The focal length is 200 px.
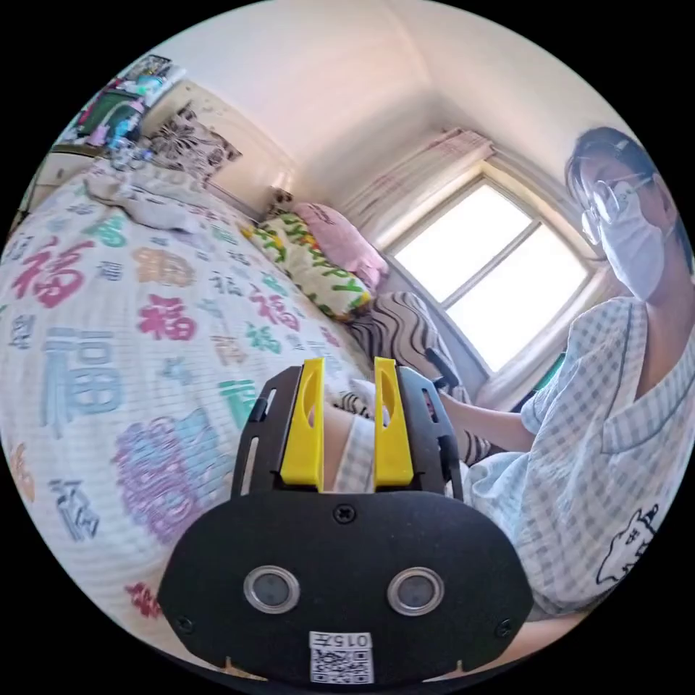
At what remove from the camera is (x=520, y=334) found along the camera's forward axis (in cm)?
126.4

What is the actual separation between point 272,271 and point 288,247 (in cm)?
28.0

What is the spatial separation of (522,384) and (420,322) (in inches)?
29.38

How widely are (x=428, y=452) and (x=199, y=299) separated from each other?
520 millimetres

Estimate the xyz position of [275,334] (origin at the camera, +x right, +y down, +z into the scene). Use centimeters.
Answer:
(-20.9, -5.4, 54.4)

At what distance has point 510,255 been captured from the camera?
49.81 inches

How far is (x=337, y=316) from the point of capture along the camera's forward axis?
3.556ft

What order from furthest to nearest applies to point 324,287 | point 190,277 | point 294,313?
point 324,287
point 294,313
point 190,277

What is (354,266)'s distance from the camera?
118.1 centimetres

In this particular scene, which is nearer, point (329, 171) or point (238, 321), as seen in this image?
point (238, 321)

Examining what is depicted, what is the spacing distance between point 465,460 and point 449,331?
2.976 ft

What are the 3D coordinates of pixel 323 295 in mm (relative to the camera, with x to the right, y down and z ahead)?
(-140, -309, 1048)

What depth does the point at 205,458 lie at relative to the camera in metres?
0.210

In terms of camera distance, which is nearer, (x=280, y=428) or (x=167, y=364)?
(x=280, y=428)

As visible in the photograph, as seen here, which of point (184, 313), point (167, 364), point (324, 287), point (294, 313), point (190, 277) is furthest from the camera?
point (324, 287)

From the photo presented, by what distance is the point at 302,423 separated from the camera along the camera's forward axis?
7.9cm

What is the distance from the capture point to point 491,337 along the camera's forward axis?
4.473 feet

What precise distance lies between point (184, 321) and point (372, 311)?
958mm

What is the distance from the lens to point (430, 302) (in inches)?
55.43

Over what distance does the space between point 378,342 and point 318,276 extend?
0.503 meters

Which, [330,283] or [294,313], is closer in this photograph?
[294,313]

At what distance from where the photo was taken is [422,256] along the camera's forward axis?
160.7cm

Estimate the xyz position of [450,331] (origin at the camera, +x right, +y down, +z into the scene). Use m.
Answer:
(0.719, -0.158, 1.349)
